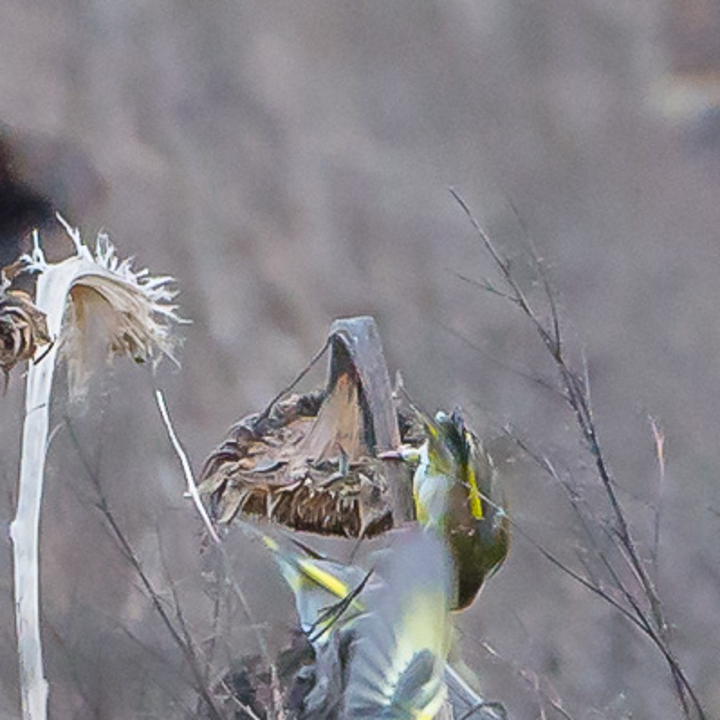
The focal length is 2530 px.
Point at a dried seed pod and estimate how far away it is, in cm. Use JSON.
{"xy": [304, 464], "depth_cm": 135.5}
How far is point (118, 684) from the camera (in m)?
1.629
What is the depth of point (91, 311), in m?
1.557
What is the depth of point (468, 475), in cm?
130.9
